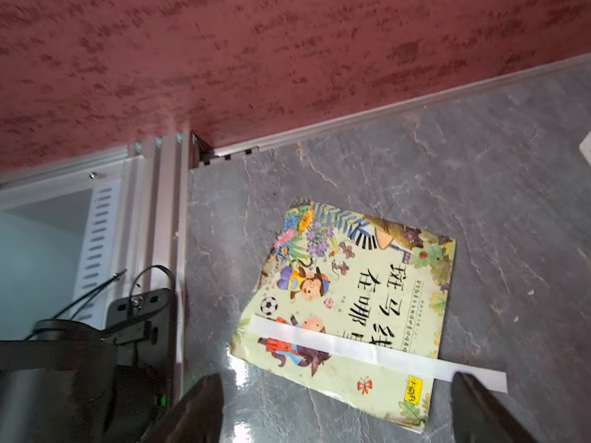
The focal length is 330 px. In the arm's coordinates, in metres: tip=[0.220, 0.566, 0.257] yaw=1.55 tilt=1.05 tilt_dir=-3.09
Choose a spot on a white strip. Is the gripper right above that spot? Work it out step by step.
White strip: pixel (376, 351)
Spot straight below the gripper: (363, 423)
Gap right in the image ≈ 0.014 m
Gap up in the image ≈ 0.051 m
Image right, in the arm's axes = (cos(yaw), sin(yaw)) = (cos(1.55), sin(1.55)) = (0.021, 1.000)
Image up, in the arm's axes = (-sin(yaw), cos(yaw)) = (-1.000, 0.021)
Move = gap right × image right + gap up × image up = 0.014 × (0.021, 1.000) + 0.051 × (-1.000, 0.021) = (-0.051, 0.015) m
Target = tip + move = (0.220, 0.566) + (-0.051, 0.015) = (0.169, 0.581) m
Length of the move = √((-0.051)² + 0.015²) = 0.053 m
Lined up (within 0.02 m)? 0.053 ≥ 0.02, so no
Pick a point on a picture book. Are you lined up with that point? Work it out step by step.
Picture book: pixel (355, 306)
Spot straight below the gripper: (363, 423)
Gap right in the image ≈ -0.004 m
Gap up in the image ≈ 0.090 m
Image right, in the arm's axes = (cos(yaw), sin(yaw)) = (cos(1.55), sin(1.55)) = (0.021, 1.000)
Image up, in the arm's axes = (-sin(yaw), cos(yaw)) = (-1.000, 0.021)
Move = gap right × image right + gap up × image up = -0.004 × (0.021, 1.000) + 0.090 × (-1.000, 0.021) = (-0.090, -0.002) m
Target = tip + move = (0.220, 0.566) + (-0.090, -0.002) = (0.130, 0.564) m
Length of the move = √((-0.090)² + (-0.002)²) = 0.090 m
Lined up (within 0.02 m)? 0.090 ≥ 0.02, so no
